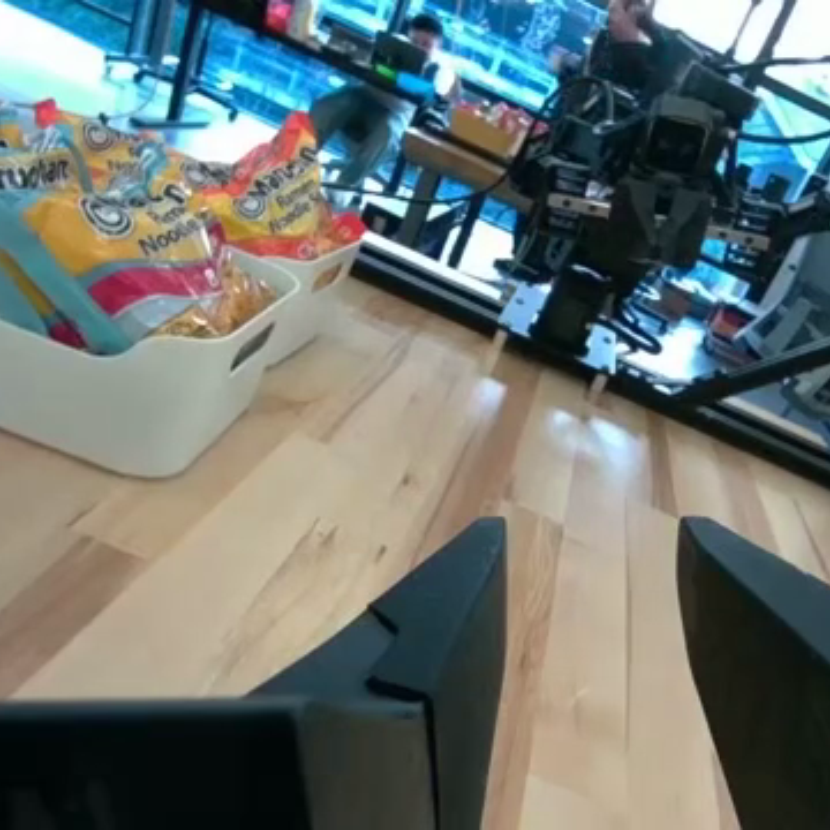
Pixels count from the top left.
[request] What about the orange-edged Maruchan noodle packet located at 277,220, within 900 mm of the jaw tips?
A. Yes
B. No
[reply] A.
